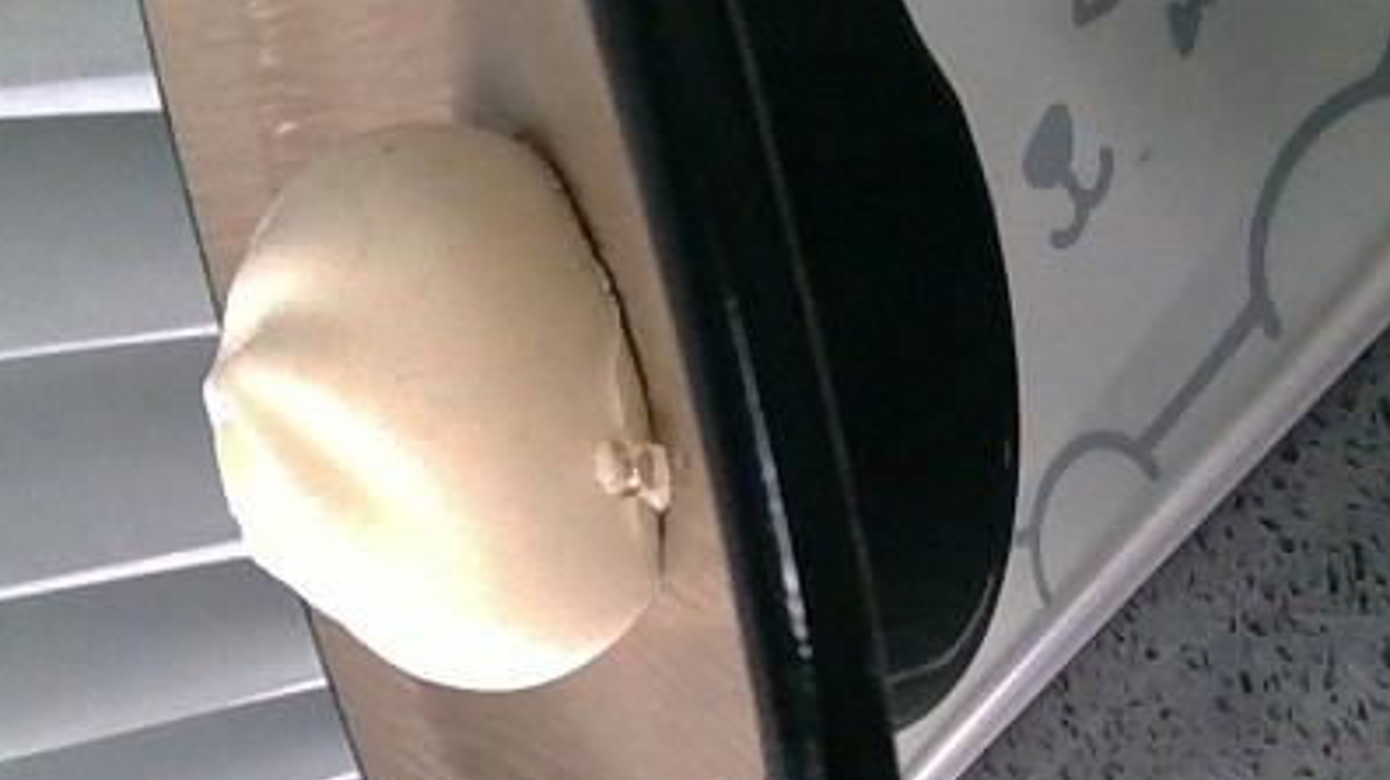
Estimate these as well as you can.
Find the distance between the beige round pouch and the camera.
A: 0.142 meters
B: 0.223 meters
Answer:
A
